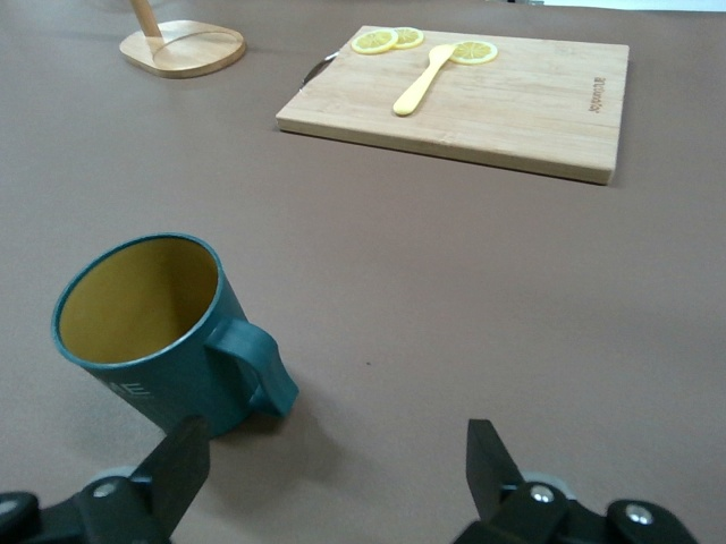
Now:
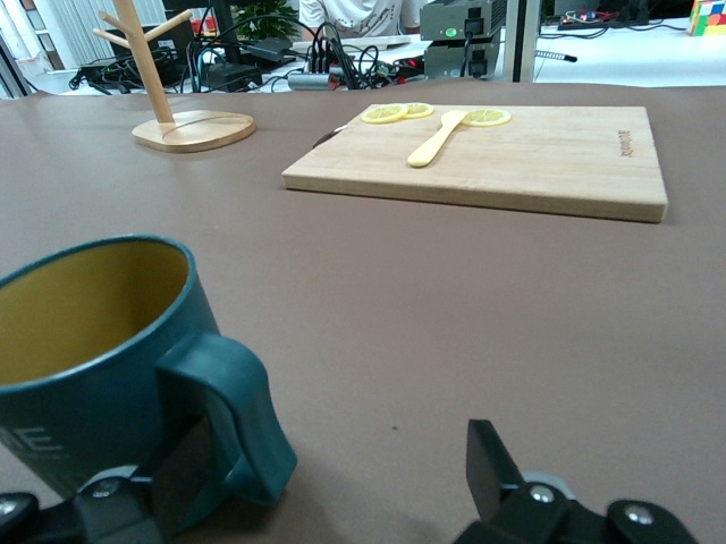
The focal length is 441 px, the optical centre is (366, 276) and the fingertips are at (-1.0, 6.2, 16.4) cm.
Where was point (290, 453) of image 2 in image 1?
[294, 387]
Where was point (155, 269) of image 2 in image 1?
[188, 262]
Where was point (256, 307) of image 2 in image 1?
[260, 258]
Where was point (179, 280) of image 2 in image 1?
[209, 274]
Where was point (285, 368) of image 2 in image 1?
[284, 312]
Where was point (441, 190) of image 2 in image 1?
[422, 143]
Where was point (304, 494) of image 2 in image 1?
[304, 409]
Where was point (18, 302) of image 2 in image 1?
[86, 292]
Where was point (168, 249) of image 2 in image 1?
[197, 247]
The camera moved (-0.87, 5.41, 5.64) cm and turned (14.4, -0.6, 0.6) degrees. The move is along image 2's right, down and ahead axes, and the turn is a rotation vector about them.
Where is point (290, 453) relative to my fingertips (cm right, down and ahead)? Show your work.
Same point in image 1: (294, 387)
Lens distortion: small
Without the rotation = (294, 387) rotated by (-14.4, 0.6, -0.6) degrees = (293, 516)
Disparity in y = 516 - 453 = 63 px
Pixels from centre = 516 - 276 = 240 px
Depth = (focal length × move down - pixels from centre × move ahead) / disparity = (441 × 5.41 - 240 × 5.64) / 63 = (2385.81 - 1353.6) / 63 = 1032.21 / 63 = 16.4 cm
Right of the camera = (x - centre x) × depth / focal length = (290 - 366) × 16.4 / 441 = -2.8 cm
Down from the camera = (y - centre y) × depth / focal length = (453 - 276) × 16.4 / 441 = 6.6 cm
Offset = (right, down, depth) - fingertips = (-2.8, 6.6, 16.4) - (-1.0, 6.2, 16.4) = (-1.8, 0.4, 0.0) cm
Between the fingers? yes
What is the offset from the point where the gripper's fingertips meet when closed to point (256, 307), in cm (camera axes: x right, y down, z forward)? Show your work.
Same point in image 1: (260, 258)
Lens distortion: small
Without the rotation = (260, 258) rotated by (-14.4, 0.6, -0.6) degrees = (263, 371)
Disparity in y = 371 - 307 = 64 px
Pixels from centre = 371 - 276 = 95 px
Depth = (focal length × move down - pixels from centre × move ahead) / disparity = (441 × 5.41 - 95 × 5.64) / 64 = (2385.81 - 535.8) / 64 = 1850.01 / 64 = 28.9 cm
Right of the camera = (x - centre x) × depth / focal length = (256 - 366) × 28.9 / 441 = -7.2 cm
Down from the camera = (y - centre y) × depth / focal length = (307 - 276) × 28.9 / 441 = 2.0 cm
Offset = (right, down, depth) - fingertips = (-7.2, 2.0, 28.9) - (-1.0, 6.2, 16.4) = (-6.2, -4.2, 12.5) cm
Between the fingers? no
